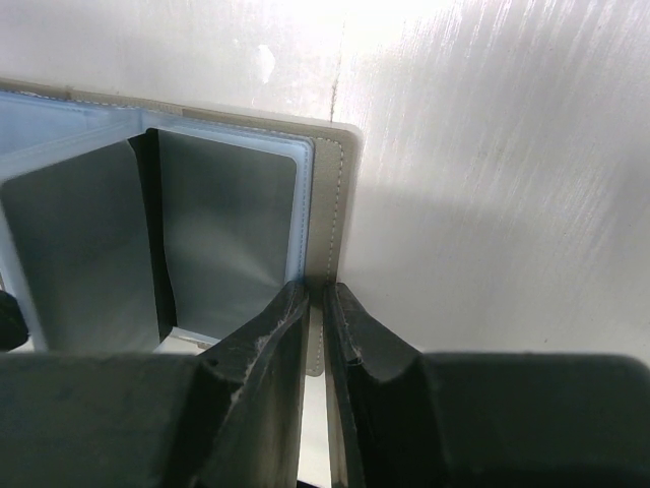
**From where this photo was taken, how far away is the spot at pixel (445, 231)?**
About 131 mm.

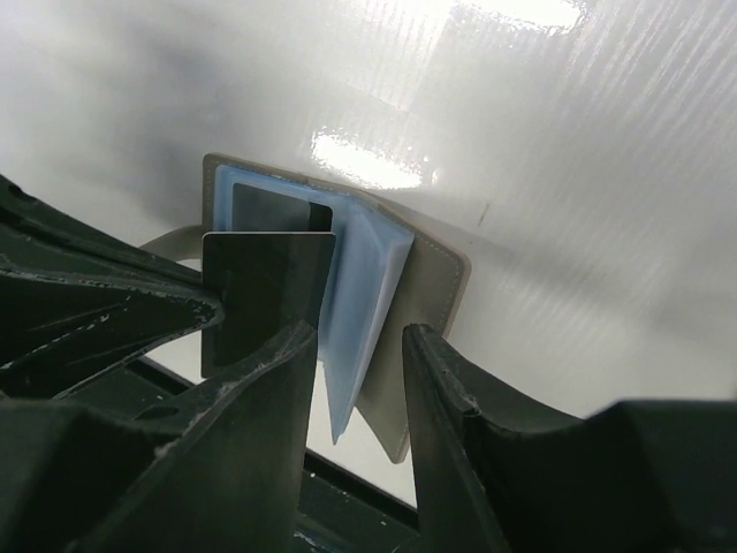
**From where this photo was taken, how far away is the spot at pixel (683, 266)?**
About 185 mm.

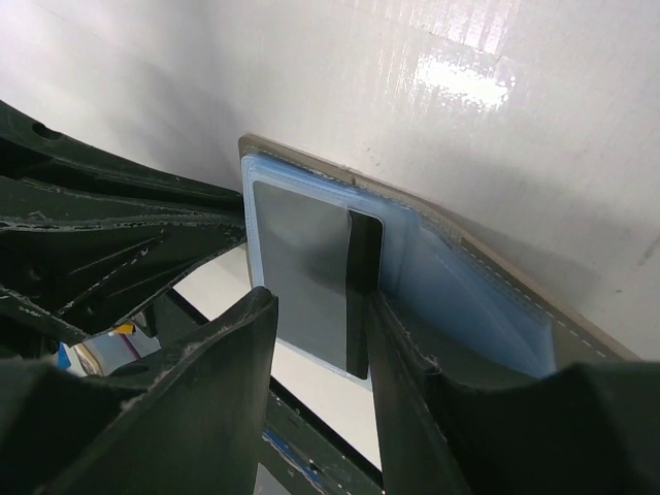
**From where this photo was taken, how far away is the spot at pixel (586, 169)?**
About 91 mm.

